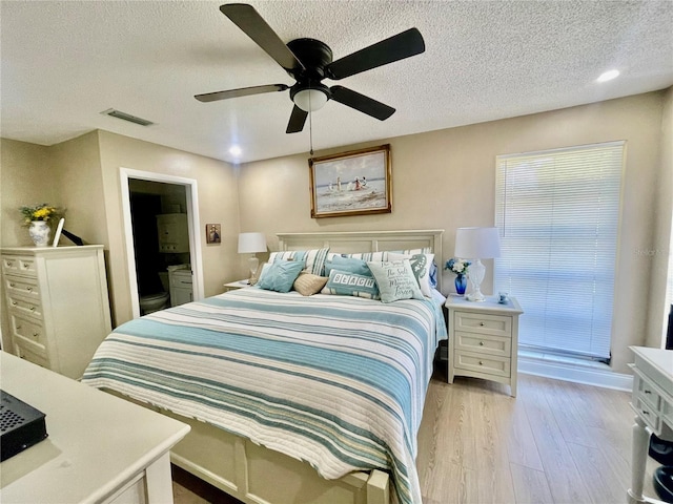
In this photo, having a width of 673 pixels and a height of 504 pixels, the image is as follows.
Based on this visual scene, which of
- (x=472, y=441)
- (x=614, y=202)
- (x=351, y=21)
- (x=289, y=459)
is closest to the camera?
(x=289, y=459)

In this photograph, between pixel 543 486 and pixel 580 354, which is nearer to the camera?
pixel 543 486

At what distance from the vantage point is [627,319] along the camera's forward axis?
7.71 feet

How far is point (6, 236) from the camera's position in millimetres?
2795

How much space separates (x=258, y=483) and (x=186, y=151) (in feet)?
11.4

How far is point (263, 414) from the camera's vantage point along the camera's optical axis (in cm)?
124

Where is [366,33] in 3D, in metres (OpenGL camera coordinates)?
(0.16, 1.16, -1.50)

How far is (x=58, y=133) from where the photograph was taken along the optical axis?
2.75 metres

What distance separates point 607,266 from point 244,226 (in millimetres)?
4110

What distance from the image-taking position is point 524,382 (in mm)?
2510

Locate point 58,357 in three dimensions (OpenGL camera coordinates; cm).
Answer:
(-252, -96, -255)

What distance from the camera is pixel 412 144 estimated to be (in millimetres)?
3037

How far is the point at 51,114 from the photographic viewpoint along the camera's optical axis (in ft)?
7.67

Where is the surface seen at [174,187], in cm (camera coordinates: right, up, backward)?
(-261, 104, -454)

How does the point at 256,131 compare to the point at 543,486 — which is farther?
the point at 256,131

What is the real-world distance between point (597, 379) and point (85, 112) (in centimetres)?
485

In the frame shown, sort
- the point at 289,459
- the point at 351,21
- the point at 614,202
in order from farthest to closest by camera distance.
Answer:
the point at 614,202 → the point at 351,21 → the point at 289,459

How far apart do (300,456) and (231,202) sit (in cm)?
361

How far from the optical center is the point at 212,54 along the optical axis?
1.63 meters

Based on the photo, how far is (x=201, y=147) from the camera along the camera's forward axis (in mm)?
3312

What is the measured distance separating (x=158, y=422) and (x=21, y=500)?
233 mm

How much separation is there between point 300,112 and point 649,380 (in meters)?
2.21

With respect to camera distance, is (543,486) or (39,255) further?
(39,255)
